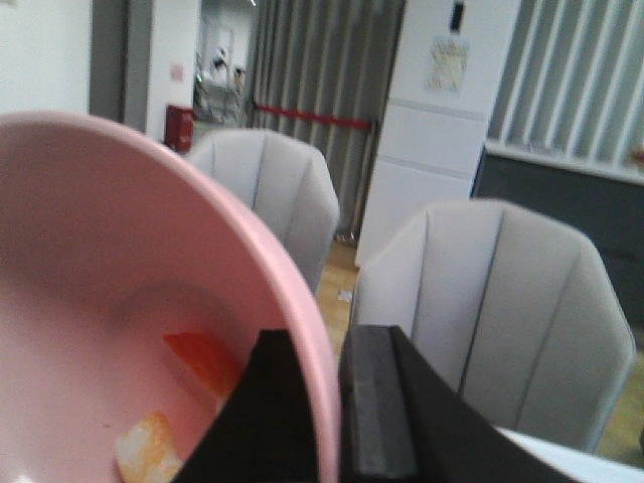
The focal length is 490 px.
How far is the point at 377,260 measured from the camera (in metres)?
0.948

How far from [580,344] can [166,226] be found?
35.40 inches

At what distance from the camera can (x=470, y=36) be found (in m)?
2.668

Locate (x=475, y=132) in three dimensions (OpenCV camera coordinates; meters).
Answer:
(0.864, -0.540, 2.755)

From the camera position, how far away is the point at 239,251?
12.2 centimetres

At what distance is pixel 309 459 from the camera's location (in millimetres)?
72

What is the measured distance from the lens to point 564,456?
0.501 metres

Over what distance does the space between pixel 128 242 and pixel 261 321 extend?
0.148 feet

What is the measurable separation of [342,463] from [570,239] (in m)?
0.986

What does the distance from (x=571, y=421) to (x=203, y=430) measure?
0.894m

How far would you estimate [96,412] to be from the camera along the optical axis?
0.154 meters

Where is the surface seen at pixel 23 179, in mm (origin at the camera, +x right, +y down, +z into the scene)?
(-72, -12, 122)

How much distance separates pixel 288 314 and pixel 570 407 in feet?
3.055

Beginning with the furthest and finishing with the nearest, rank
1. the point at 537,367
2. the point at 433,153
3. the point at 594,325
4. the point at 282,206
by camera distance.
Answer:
the point at 433,153, the point at 282,206, the point at 537,367, the point at 594,325

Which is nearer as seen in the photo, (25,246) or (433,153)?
(25,246)

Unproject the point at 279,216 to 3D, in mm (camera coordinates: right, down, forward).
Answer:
(-119, -38, 1463)

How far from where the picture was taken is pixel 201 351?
0.151 metres

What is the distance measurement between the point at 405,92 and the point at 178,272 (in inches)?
112.54

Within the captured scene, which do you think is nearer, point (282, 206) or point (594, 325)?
point (594, 325)

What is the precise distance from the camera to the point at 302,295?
0.312ft

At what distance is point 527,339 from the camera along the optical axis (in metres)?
0.933

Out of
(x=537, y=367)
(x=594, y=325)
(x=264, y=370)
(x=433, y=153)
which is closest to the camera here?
(x=264, y=370)
